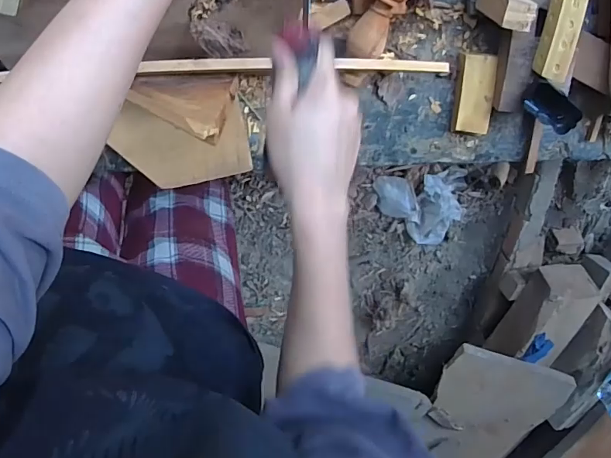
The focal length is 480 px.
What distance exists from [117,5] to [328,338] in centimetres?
29.2

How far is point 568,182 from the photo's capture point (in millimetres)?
1619

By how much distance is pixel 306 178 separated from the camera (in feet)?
1.14

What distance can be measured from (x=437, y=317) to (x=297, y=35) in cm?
173.9

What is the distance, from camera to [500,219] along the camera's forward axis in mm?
1675

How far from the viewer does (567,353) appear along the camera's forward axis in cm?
169.0

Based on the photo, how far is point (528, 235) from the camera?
1.58m

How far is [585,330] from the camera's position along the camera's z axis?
5.264ft

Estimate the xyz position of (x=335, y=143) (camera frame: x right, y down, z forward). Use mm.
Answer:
(23, -62, 350)

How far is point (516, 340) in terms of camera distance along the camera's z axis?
1556mm

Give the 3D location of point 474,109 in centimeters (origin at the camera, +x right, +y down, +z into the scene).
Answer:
(24.6, -15.6, 63.1)

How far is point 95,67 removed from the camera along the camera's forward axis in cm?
21.3

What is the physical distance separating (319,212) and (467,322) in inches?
73.28

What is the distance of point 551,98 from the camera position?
0.60 meters

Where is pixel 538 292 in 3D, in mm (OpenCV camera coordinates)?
(818, 234, 1495)

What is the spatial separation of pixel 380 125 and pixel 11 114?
509 millimetres
